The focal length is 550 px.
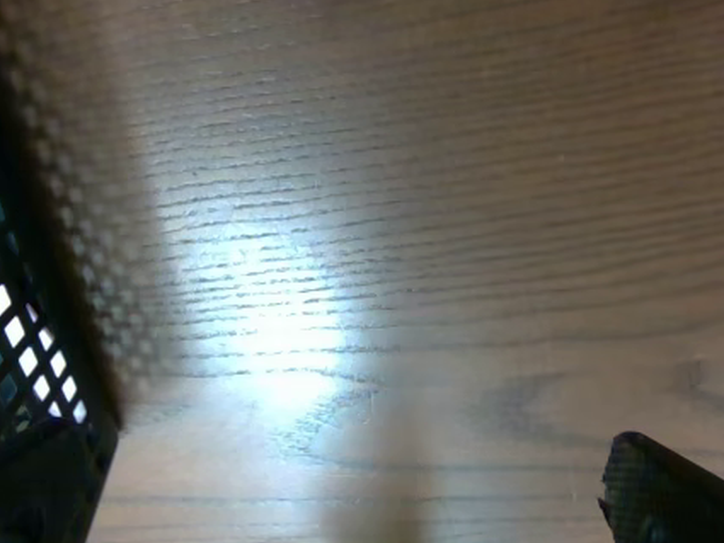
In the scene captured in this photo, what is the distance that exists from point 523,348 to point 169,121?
161 millimetres

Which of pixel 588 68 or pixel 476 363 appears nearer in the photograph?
pixel 588 68

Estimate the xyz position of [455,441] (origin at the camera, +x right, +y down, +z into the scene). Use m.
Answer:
(0.042, 0.077, 0.251)

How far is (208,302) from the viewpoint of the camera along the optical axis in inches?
8.58

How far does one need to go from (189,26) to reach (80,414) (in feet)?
0.497

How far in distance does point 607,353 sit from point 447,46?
13.9 centimetres

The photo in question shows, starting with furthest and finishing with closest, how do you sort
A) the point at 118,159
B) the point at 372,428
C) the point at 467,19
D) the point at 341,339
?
the point at 372,428
the point at 341,339
the point at 118,159
the point at 467,19

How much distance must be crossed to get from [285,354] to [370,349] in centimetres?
3.5

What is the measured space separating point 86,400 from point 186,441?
0.170ft

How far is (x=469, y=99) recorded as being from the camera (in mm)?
182

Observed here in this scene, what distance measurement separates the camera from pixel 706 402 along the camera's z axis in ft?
0.790

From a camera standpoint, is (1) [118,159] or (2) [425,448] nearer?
(1) [118,159]

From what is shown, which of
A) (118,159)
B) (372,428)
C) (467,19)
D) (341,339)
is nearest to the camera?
(467,19)

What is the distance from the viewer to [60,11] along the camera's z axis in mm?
169

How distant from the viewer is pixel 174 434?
0.251 meters

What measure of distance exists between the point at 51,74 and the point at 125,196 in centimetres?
4.6

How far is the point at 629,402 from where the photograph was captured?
24.1cm

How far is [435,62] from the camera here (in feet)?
0.581

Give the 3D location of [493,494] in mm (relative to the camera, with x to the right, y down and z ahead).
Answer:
(63, 107, 267)

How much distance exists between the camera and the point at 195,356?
0.230 m

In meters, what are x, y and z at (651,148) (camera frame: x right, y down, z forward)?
(0.098, -0.042, 0.190)

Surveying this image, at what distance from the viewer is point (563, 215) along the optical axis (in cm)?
20.1
